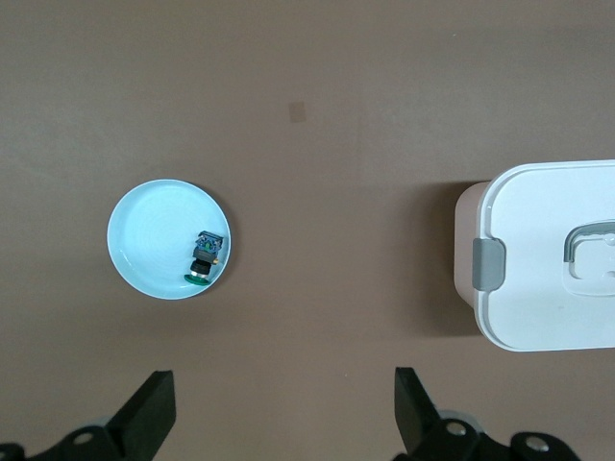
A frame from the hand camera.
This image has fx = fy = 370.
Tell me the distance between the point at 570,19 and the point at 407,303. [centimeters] About 49.5 cm.
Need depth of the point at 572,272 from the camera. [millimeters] Maybe 445 mm.
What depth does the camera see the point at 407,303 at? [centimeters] That's 60.6 cm.
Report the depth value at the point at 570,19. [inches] Around 21.9 in.
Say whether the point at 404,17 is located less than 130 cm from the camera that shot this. yes
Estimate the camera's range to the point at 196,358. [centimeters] 60.7 cm.
